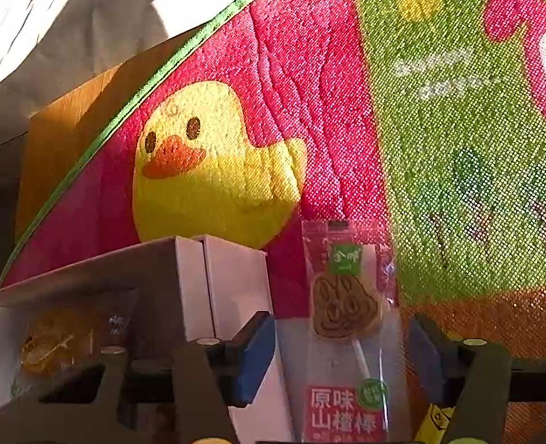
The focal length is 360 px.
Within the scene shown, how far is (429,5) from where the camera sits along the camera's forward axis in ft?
0.452

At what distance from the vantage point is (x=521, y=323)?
0.117m

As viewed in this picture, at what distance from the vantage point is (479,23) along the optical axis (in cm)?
12.7

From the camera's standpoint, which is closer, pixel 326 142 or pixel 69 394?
pixel 69 394

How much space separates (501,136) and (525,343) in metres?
0.087

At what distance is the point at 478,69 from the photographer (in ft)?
0.421

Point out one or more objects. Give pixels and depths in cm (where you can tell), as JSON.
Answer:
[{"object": "lollipop packet", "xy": [346, 339]}, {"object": "cartoon mat", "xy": [539, 187], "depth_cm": 11.6}]

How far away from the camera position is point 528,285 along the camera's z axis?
0.381 ft

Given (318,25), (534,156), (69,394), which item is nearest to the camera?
(69,394)

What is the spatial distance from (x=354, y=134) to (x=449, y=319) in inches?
3.51

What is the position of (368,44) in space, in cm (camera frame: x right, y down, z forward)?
(4.2, -8.3, 15.1)

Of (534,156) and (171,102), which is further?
(171,102)

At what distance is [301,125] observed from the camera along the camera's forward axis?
6.45 inches

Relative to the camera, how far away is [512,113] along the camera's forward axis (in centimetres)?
12.2

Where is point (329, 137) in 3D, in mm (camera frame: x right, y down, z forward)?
(25, -38, 158)

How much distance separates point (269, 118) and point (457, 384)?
13.9 cm

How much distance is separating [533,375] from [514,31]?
0.142 metres

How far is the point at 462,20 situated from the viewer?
131 millimetres
